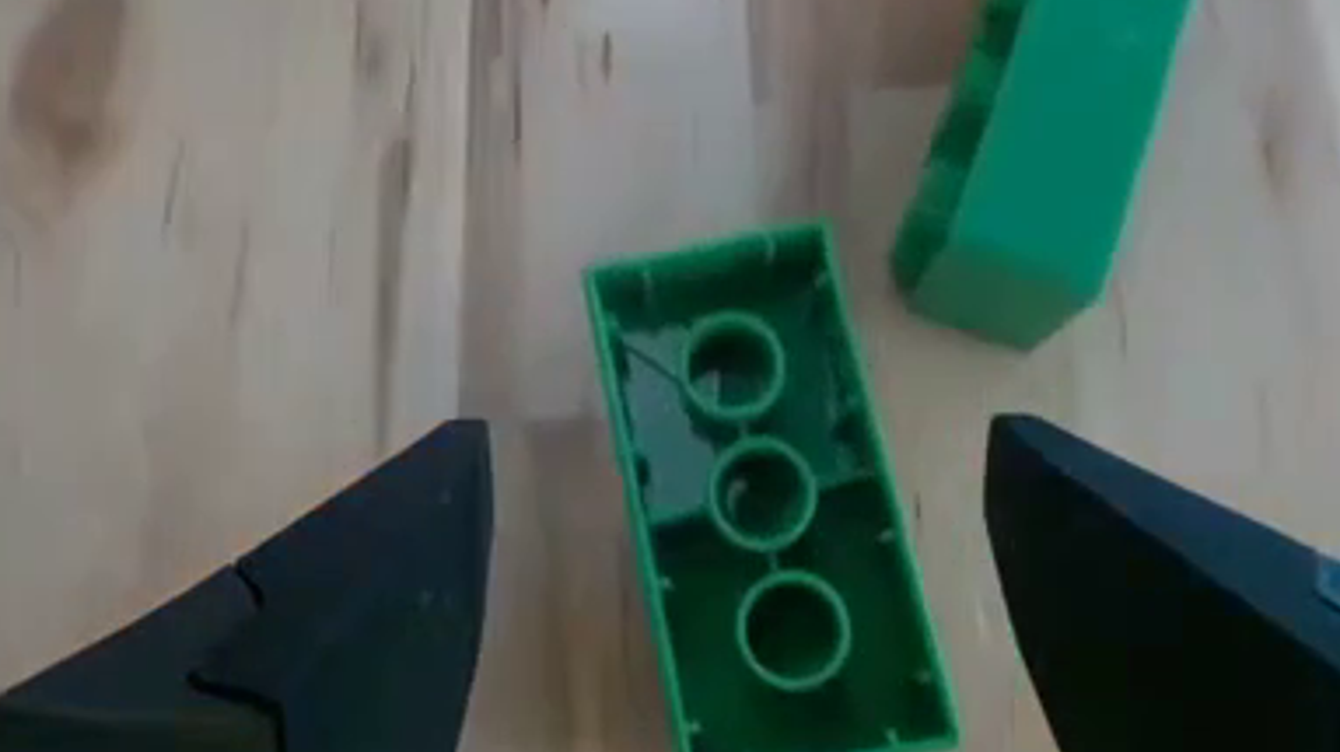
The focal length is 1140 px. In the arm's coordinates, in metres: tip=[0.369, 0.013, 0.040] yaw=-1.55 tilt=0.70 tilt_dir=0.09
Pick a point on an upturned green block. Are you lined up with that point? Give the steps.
Upturned green block: at (767, 512)
Spot straight below the gripper: (745, 502)
Gap right in the image ≈ 0.003 m
Gap up in the image ≈ -0.001 m
Image right, in the arm's axes = (cos(yaw), sin(yaw)) = (cos(-1.55), sin(-1.55)) = (0.021, -1.000)
Image up, in the arm's axes = (-sin(yaw), cos(yaw)) = (1.000, 0.021)
Move = gap right · image right + gap up · image up = 0.003 · (0.021, -1.000) + (-0.001) · (1.000, 0.021) = (-0.001, -0.003) m
Target = tip + move = (0.369, 0.013) + (-0.001, -0.003) = (0.368, 0.010) m
Distance to move = √((-0.001)² + (-0.003)²) = 0.003 m
Lined up (within 0.02 m)? 0.003 < 0.02, so yes
